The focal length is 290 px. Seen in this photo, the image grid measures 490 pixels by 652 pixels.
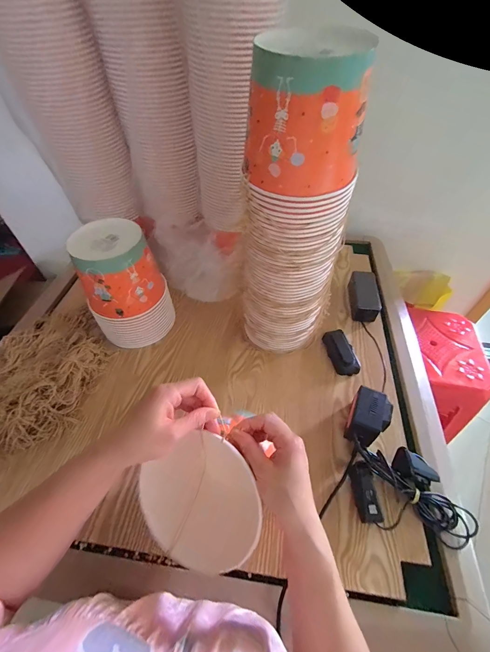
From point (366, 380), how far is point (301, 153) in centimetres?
44.9

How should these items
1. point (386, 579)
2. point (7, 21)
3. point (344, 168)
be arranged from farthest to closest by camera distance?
point (7, 21), point (386, 579), point (344, 168)

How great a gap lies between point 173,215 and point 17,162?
107.7cm

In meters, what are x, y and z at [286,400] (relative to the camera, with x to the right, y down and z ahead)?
(0.080, 0.144, 0.559)

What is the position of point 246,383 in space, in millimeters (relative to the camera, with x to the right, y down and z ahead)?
(2, 118, 589)

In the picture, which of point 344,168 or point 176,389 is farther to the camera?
point 344,168

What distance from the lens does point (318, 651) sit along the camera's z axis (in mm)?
272

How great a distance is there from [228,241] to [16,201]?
131.8cm

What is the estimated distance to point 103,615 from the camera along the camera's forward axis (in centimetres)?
26.6

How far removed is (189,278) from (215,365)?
22.6 cm

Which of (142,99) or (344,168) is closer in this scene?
(344,168)

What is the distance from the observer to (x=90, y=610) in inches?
10.53

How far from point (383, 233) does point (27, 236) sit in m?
1.746

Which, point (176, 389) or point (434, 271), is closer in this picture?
point (176, 389)

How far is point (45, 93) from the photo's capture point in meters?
0.537

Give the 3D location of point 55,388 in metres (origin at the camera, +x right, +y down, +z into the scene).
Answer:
(-0.352, 0.115, 0.537)

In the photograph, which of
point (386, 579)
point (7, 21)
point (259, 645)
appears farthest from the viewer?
point (7, 21)

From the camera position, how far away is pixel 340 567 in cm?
40.5

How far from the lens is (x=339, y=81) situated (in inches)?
11.25

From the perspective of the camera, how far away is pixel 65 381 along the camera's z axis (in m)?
0.547

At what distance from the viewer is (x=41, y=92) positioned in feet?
1.752

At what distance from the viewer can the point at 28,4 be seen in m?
0.438

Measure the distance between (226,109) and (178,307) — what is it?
42.1cm
